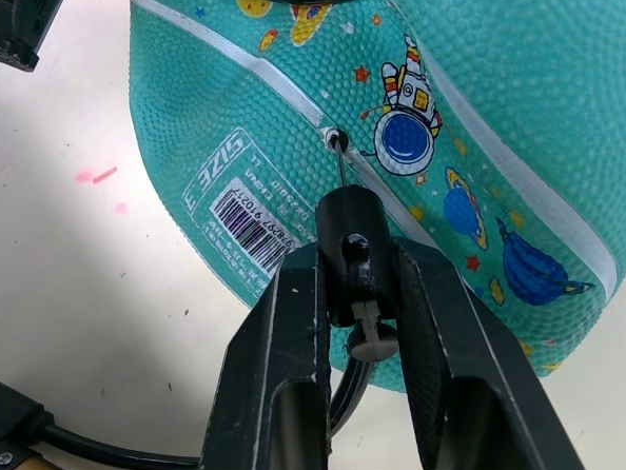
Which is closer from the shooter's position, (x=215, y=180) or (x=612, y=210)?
(x=612, y=210)

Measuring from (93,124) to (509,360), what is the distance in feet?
0.812

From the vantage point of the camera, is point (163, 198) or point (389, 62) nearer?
point (389, 62)

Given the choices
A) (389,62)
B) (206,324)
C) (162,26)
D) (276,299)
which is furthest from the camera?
(206,324)

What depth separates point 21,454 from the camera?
0.165 meters

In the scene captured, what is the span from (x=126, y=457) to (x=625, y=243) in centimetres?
19.5

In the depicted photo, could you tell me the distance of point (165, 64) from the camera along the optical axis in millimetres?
144

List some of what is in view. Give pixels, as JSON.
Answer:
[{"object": "needle", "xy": [341, 163]}]

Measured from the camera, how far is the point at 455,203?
0.371 ft

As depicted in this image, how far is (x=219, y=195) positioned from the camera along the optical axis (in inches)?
5.19

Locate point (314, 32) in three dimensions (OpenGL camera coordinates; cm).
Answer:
(0.0, 5.8, -11.8)

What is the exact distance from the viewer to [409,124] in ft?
0.382

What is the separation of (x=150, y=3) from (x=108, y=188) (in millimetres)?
117

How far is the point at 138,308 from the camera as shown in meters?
0.208

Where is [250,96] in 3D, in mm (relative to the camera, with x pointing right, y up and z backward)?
(-19, 43, -128)

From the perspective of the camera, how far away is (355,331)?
8.6 cm

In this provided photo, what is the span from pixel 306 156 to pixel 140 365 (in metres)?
0.141

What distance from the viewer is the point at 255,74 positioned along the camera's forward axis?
0.126 metres
